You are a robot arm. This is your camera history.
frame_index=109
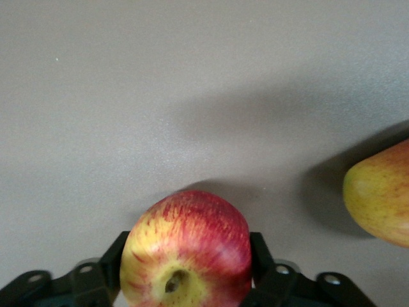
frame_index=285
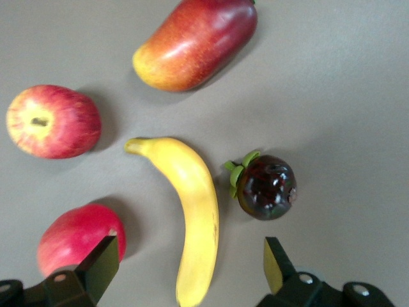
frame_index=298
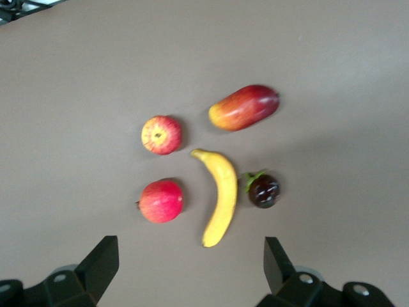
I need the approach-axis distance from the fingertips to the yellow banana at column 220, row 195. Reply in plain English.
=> Along where the gripper points, the separation between its tips and the yellow banana at column 220, row 195 is 29.1 centimetres.
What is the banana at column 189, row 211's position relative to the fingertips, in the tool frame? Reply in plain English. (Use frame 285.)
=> Reaching the banana at column 189, row 211 means the fingers travel 0.6 centimetres left, 0.2 centimetres up and 7.8 centimetres forward.
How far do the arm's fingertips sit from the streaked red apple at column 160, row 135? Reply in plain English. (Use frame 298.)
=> The gap from the gripper tips to the streaked red apple at column 160, row 135 is around 28.1 centimetres.
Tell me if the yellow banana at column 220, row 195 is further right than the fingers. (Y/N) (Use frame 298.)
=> Y
